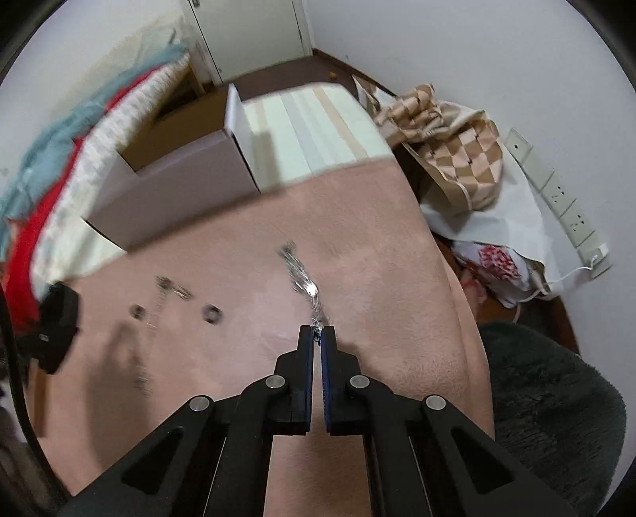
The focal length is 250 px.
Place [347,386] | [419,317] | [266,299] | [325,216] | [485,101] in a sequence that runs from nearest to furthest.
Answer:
[347,386] → [419,317] → [266,299] → [325,216] → [485,101]

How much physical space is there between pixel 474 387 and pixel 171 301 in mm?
240

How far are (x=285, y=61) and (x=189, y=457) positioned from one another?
8.019 ft

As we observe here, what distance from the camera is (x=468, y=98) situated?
20.43 inches

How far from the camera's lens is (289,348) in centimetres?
14.9

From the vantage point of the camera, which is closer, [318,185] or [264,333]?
[264,333]

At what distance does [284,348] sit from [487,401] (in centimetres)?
15.0

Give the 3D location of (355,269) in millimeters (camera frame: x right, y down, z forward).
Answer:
(26, 0, 166)

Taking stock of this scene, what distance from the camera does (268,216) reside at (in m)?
0.197

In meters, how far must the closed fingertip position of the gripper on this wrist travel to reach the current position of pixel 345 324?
0.027

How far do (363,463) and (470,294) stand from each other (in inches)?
21.01

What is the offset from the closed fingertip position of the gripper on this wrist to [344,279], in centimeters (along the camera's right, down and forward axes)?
(1.7, -3.0, 3.5)

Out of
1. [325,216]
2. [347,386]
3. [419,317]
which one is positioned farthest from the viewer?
[325,216]

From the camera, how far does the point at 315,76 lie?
1.296 metres

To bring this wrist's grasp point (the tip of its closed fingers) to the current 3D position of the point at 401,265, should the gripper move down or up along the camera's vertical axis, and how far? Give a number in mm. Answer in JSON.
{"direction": "up", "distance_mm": 40}

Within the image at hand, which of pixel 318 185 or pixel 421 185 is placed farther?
pixel 421 185

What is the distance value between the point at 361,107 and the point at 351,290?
9.24 inches

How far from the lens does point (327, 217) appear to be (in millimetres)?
188

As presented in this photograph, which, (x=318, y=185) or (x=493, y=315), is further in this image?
(x=493, y=315)

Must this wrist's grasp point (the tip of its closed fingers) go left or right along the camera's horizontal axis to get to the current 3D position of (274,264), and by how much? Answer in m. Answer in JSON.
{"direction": "left", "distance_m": 0.032}

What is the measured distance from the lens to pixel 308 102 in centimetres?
26.5

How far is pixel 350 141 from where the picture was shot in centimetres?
22.5

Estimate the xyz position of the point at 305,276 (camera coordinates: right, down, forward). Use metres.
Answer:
(-0.008, 0.004, 0.169)

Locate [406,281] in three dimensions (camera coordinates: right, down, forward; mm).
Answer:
(60, 8, 157)

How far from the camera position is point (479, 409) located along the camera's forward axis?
0.120 metres

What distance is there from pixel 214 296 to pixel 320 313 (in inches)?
3.22

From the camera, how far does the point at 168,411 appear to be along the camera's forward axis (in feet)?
0.448
